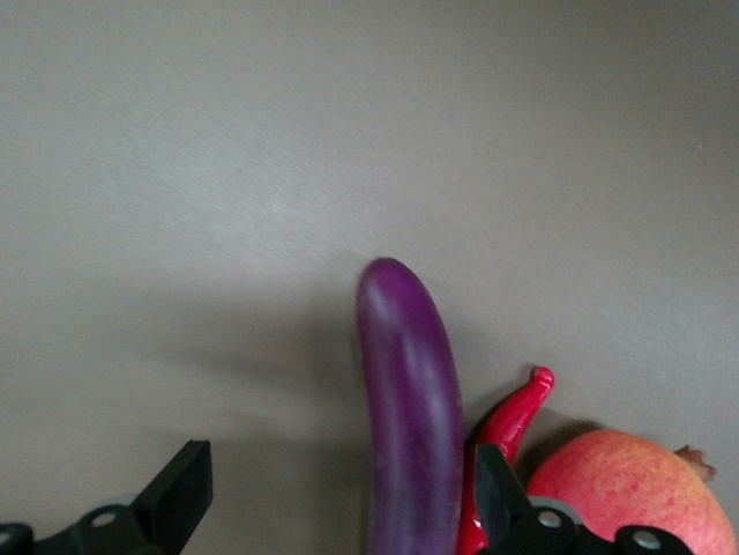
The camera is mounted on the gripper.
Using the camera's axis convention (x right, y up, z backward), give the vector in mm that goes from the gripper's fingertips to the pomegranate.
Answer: (112, -19, -19)
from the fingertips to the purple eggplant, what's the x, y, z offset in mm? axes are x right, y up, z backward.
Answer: (28, 4, -18)
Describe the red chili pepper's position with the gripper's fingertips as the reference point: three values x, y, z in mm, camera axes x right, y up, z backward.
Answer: (74, -7, -48)
